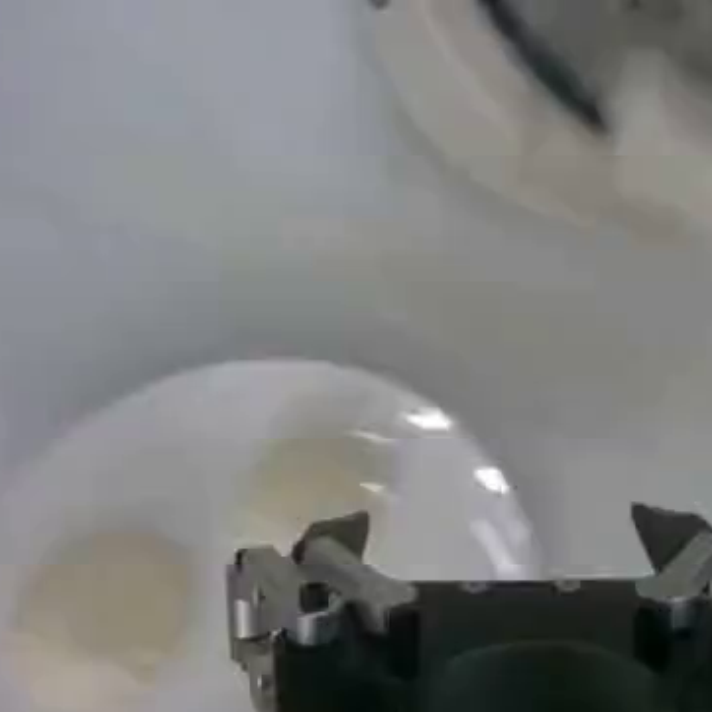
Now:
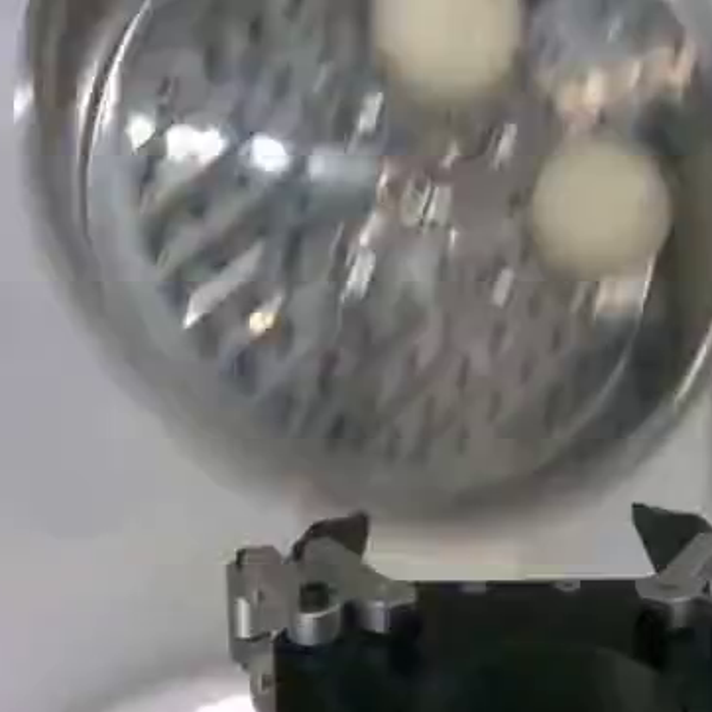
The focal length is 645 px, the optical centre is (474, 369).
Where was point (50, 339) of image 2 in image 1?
out of view
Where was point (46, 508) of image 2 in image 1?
[192, 148]
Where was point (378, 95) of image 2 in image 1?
out of view
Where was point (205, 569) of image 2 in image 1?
[340, 269]
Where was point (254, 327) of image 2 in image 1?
out of view
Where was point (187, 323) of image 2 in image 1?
out of view
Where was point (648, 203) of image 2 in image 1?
out of view
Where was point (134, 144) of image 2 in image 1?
out of view
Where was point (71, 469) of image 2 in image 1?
[227, 116]
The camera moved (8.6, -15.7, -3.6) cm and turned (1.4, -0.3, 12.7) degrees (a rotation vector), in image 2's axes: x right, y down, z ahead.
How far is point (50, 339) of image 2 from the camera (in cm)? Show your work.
Same point in image 1: out of view, so can't triangulate
Estimated depth ~ 38.8 cm
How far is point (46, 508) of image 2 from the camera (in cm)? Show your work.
Same point in image 1: (192, 148)
Lens distortion: small
With the camera's turn undone = (192, 148) rotated by (-1.4, 0.3, -12.7) degrees = (158, 232)
Disparity in y = 232 - 508 = -276 px
Pixels from centre = 232 - 369 = -137 px
Depth = (focal length * move down - pixels from centre * move ahead) / disparity = (645 * (-15.7) - (-137) * (-3.6)) / (-276) = (-10126.5 - 493.2) / (-276) = -10619.7 / (-276) = 38.5 cm
